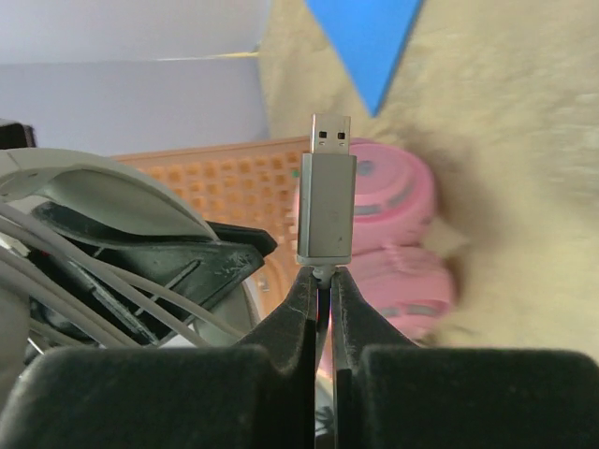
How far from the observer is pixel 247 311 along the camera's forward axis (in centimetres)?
23.8

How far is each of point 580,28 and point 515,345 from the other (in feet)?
0.585

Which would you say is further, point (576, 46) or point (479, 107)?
point (479, 107)

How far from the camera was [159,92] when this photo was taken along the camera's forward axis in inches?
35.79

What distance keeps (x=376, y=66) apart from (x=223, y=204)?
239 millimetres

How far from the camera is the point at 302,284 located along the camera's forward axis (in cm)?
12.0

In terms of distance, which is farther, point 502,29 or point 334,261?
point 502,29

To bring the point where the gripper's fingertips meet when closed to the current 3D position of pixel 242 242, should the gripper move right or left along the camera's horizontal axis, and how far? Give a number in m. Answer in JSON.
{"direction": "left", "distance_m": 0.041}

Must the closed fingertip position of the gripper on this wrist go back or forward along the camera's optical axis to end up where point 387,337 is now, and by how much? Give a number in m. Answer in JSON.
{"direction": "back", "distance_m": 0.068}

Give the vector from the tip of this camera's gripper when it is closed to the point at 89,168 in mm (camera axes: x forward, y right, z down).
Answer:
(40, -104, -43)

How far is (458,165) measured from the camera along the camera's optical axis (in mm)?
270

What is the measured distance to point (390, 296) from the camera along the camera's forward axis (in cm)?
25.4

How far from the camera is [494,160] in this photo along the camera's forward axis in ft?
0.773

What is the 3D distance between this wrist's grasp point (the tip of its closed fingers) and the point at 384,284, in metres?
0.117

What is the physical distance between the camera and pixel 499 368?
1.24 inches

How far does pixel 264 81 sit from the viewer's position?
0.850 meters

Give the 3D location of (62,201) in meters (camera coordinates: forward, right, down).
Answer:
(0.201, -0.113, -0.011)

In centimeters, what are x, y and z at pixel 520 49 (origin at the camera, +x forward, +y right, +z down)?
(20.4, 11.5, -9.2)

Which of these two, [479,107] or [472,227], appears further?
[472,227]

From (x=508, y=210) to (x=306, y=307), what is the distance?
0.179 metres

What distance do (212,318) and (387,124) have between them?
22.9cm

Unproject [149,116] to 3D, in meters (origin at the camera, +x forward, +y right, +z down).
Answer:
(0.903, -0.322, -0.233)

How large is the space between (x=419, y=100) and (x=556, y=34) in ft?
0.410

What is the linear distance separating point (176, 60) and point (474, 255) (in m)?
0.850

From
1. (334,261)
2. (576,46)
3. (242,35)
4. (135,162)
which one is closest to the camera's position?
(334,261)

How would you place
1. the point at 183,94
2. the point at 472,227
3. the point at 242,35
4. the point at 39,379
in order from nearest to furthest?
the point at 39,379
the point at 472,227
the point at 242,35
the point at 183,94

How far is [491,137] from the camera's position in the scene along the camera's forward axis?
0.235 m
